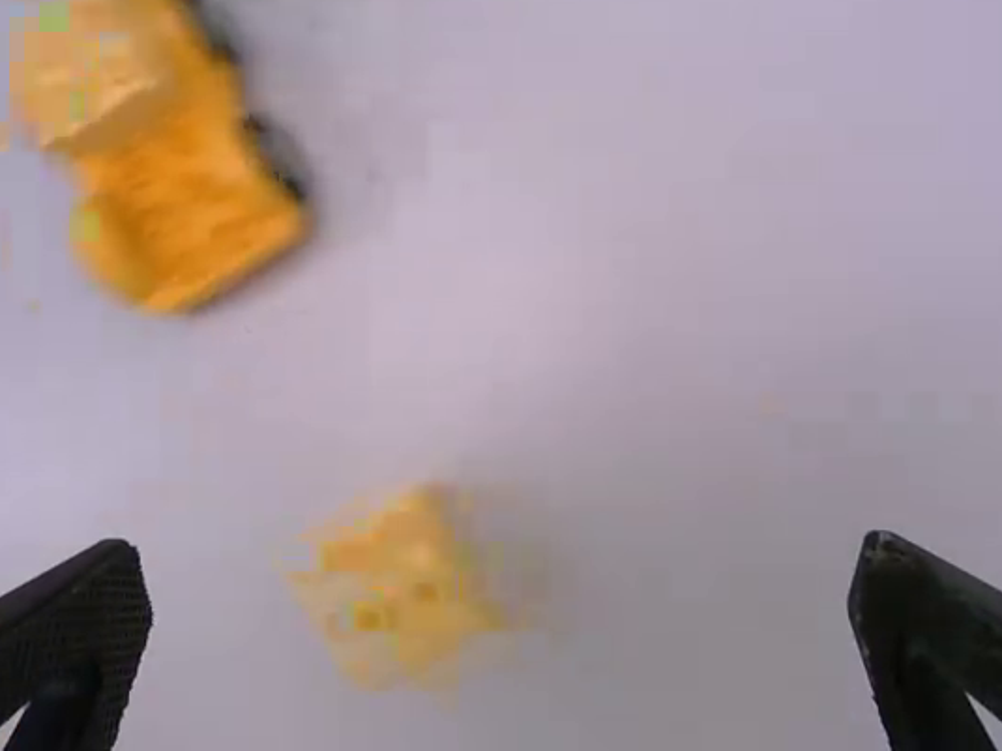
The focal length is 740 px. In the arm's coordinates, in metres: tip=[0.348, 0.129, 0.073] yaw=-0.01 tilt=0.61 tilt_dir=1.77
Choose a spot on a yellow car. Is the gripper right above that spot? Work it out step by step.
Yellow car: at (124, 75)
Where the gripper would land: (555, 491)
Offset right in the picture ≈ -0.109 m
Offset up in the picture ≈ 0.111 m
Picture right, in the arm's axes = (cos(yaw), sin(yaw)) = (cos(-0.01), sin(-0.01)) = (1.000, -0.010)
Picture up, in the arm's axes = (-sin(yaw), cos(yaw)) = (0.010, 1.000)
Move = offset right × picture right + offset up × picture up = -0.109 × (1.000, -0.010) + 0.111 × (0.010, 1.000) = (-0.108, 0.112) m
Target = tip + move = (0.348, 0.129) + (-0.108, 0.112) = (0.240, 0.241) m
Length of the move = √((-0.108)² + 0.112²) = 0.156 m
Lined up (within 0.02 m)? 0.156 ≥ 0.02, so no
